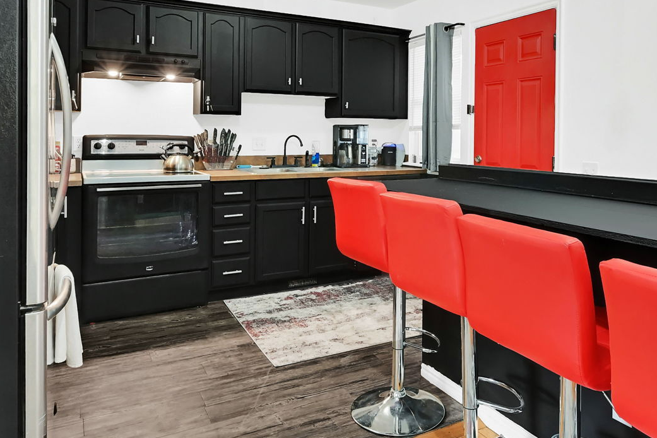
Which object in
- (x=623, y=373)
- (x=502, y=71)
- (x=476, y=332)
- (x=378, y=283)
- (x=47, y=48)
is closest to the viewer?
(x=623, y=373)

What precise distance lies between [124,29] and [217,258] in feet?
6.24

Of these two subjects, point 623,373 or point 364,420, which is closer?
point 623,373

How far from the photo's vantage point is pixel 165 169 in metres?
4.20

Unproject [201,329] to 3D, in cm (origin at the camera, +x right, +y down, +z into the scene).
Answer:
(-78, 67, 358)

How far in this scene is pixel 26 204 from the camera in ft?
5.53

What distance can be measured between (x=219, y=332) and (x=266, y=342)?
387 millimetres

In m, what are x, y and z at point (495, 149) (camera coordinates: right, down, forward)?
(1.37, -0.57, 3.91)

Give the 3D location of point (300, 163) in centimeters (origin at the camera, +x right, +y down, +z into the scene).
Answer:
(-24, -57, 502)

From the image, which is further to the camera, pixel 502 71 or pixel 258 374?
pixel 502 71

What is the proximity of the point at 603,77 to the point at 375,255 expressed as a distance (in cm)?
204

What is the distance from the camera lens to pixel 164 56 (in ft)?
13.6

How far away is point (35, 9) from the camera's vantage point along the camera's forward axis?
1.59 meters

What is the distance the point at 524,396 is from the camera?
206cm

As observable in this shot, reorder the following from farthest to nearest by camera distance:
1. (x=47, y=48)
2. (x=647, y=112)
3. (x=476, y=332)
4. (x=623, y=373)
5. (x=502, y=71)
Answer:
(x=502, y=71), (x=647, y=112), (x=476, y=332), (x=47, y=48), (x=623, y=373)

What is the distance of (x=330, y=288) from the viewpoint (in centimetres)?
439

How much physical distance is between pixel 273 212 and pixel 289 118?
114 cm

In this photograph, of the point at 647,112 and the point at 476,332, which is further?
the point at 647,112

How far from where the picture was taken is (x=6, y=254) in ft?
5.50

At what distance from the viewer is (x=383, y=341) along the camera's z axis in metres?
3.22

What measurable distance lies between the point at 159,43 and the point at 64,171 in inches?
105

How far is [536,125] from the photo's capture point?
3466mm

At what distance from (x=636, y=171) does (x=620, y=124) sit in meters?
0.31
